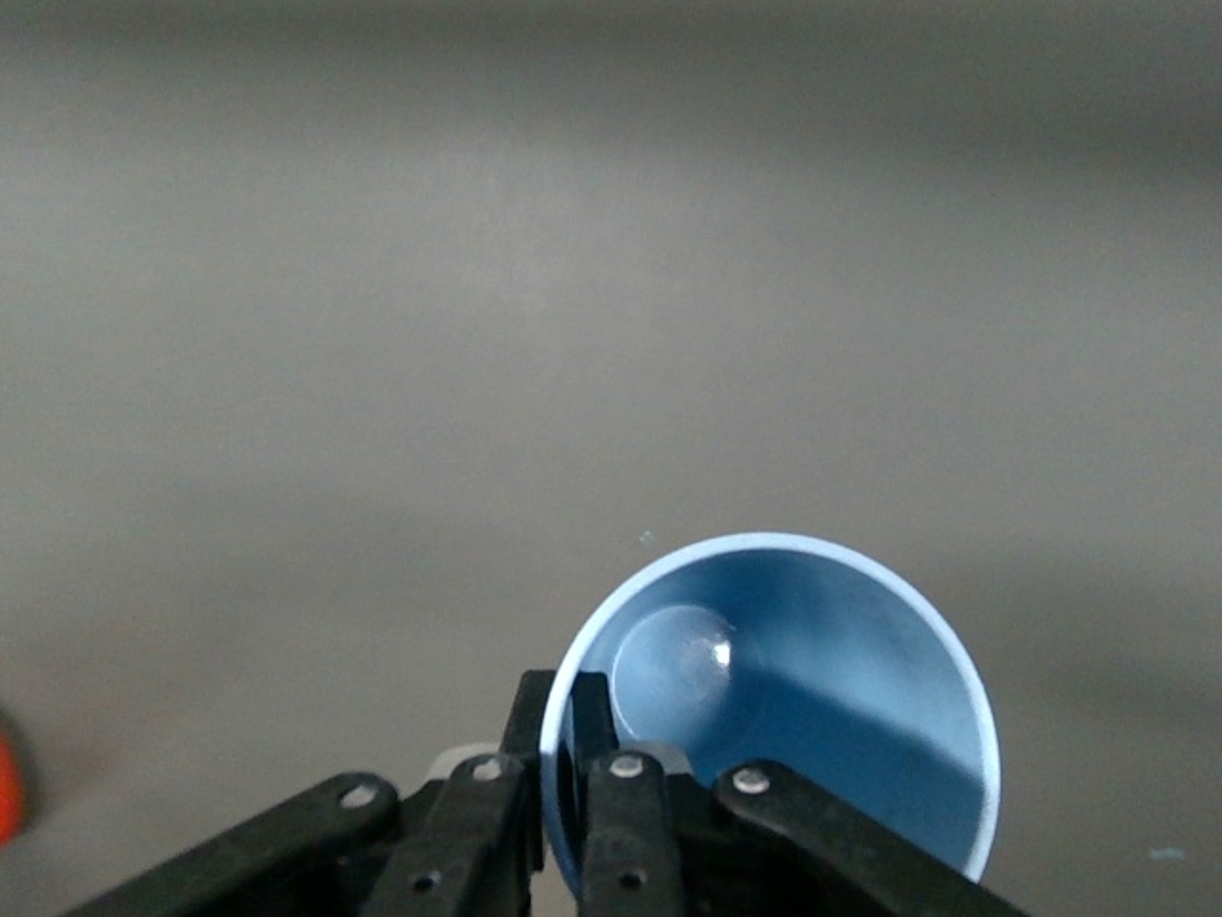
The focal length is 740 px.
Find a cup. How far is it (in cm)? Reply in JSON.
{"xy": [802, 688], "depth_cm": 19.8}
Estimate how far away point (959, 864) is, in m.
0.130
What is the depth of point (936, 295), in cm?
48.8
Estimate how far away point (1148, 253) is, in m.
0.458
